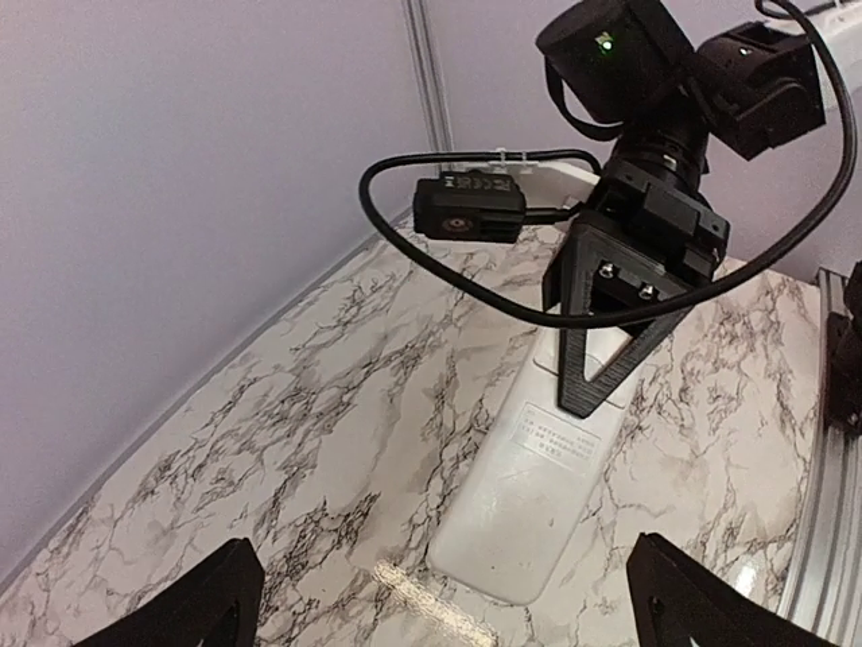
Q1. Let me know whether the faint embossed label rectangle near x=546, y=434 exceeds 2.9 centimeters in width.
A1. no

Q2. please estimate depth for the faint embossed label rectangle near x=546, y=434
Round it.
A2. Relative to the camera, the faint embossed label rectangle near x=546, y=434 sits at a depth of 0.19 meters.

